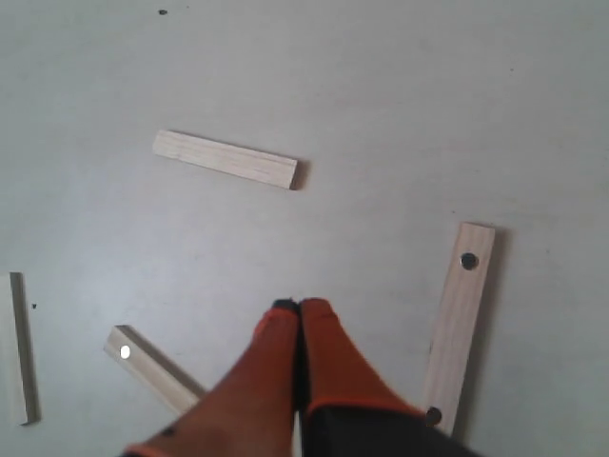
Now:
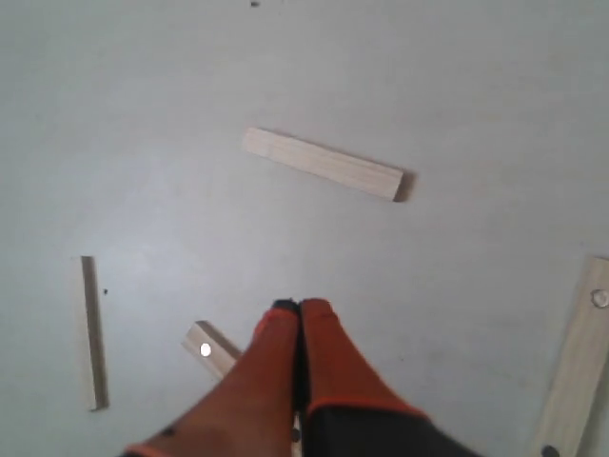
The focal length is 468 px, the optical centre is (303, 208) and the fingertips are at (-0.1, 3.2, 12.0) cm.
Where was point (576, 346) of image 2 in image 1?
[450, 308]
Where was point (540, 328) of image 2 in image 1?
[420, 295]
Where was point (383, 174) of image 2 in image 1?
[281, 164]
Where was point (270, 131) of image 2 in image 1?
[179, 133]
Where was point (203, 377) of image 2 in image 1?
[125, 380]
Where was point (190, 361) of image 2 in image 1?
[113, 365]
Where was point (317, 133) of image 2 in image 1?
[222, 131]
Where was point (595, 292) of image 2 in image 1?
[464, 256]
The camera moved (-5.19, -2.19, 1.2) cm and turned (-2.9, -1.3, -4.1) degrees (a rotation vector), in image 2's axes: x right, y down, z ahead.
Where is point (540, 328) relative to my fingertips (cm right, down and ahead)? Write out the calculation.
Same point in image 1: (420, 295)
Lens distortion: small
Corrected for the turn = (420, 295) rotated by (2.9, 1.3, 4.1) degrees = (425, 280)
Shift in x = 425 - 540 = -115 px
Pixels from centre = 425 - 303 = 122 px
Depth = (focal length · move right - pixels from centre · move ahead) / shift = (468 · (-5.19) - 122 · 1.2) / (-115) = (-2428.92 - 146.4) / (-115) = -2575.32 / (-115) = 22.4 cm
Right of the camera ≈ 11.2 cm
Down from the camera ≈ 5.7 cm
From the fingertips = (right, down, depth) - fingertips = (11.2, 5.7, 22.4) - (-0.1, 3.2, 12.0) = (11.3, 2.5, 10.4) cm
If I closed now, would that point be between the fingertips? no
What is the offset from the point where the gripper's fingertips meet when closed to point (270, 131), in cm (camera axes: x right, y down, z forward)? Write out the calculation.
Same point in image 1: (179, 133)
Lens distortion: small
Corrected for the turn = (179, 133) rotated by (2.9, 1.3, 4.1) degrees = (196, 101)
Shift in x = 196 - 270 = -74 px
Pixels from centre = 196 - 303 = -107 px
Depth = (focal length · move right - pixels from centre · move ahead) / shift = (468 · (-5.19) - (-107) · 1.2) / (-74) = (-2428.92 - (-128.4)) / (-74) = -2300.52 / (-74) = 31.1 cm
Right of the camera = (x - centre x) · depth / focal length = (270 - 303) · 31.1 / 468 = -2.2 cm
Down from the camera = (y - centre y) · depth / focal length = (131 - 208) · 31.1 / 468 = -5.1 cm
From the fingertips = (right, down, depth) - fingertips = (-2.2, -5.1, 31.1) - (-0.1, 3.2, 12.0) = (-2.1, -8.3, 19.1) cm
If I closed now, would that point be between the fingertips? no
